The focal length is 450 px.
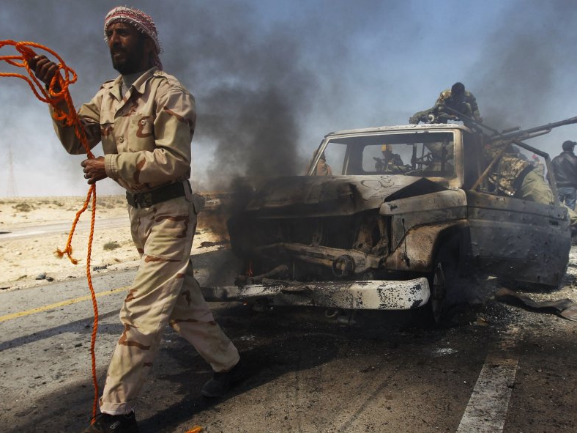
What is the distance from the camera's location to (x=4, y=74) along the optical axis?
2.24m

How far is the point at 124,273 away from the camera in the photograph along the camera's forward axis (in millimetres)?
6712

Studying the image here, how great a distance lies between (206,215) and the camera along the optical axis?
4110 mm

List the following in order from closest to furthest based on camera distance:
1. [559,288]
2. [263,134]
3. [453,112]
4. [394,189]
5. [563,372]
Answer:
[563,372] < [394,189] < [559,288] < [263,134] < [453,112]

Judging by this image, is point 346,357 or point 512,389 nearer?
point 512,389

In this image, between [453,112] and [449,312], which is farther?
[453,112]

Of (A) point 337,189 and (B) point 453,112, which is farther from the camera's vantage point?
(B) point 453,112

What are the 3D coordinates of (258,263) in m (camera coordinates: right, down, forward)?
(-0.26, 0.41, 3.95)

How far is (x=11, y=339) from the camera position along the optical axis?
374 cm

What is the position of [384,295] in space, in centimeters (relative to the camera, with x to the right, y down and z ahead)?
(61, 50, 286)

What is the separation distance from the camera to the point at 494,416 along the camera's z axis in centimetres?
219

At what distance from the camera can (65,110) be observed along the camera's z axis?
238cm

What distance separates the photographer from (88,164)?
7.31 ft

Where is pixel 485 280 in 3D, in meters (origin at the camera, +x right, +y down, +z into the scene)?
(2.25, 0.73, 5.16)

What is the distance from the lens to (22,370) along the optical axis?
10.2 ft

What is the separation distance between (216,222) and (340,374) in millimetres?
2008

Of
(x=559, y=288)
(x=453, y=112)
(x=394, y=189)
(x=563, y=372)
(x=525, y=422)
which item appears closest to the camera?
(x=525, y=422)

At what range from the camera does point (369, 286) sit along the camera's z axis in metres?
2.92

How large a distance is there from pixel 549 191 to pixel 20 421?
5.56 m

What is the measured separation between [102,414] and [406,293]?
5.93 feet

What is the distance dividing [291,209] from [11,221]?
24.0m

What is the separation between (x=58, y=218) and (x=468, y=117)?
23808 mm

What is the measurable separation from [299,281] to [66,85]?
6.53 feet
